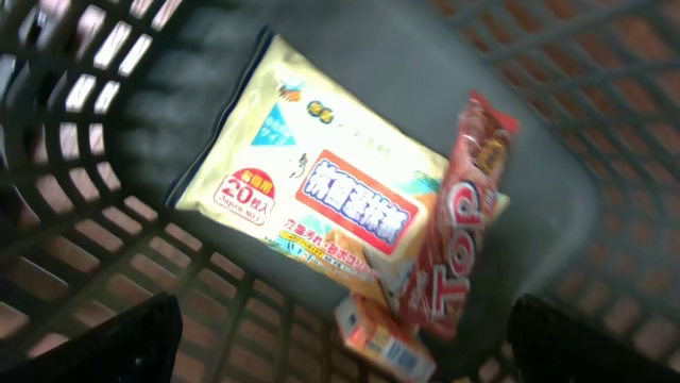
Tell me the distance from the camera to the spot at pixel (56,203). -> That's 18.0 centimetres.
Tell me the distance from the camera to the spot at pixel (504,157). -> That's 25.2 centimetres.
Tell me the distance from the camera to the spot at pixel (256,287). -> That's 24.4 centimetres.
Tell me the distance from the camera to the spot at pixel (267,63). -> That's 22.7 centimetres.
